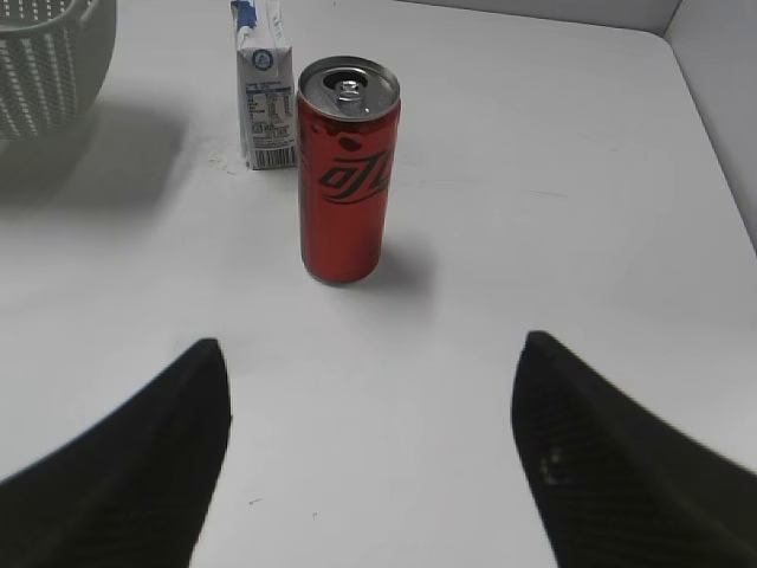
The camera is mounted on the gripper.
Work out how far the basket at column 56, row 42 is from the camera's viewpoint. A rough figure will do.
33 cm
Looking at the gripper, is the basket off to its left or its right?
Left
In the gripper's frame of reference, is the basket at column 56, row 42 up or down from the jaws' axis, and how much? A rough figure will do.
5 cm up
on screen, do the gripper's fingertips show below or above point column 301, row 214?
Below
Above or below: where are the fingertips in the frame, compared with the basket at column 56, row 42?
Below
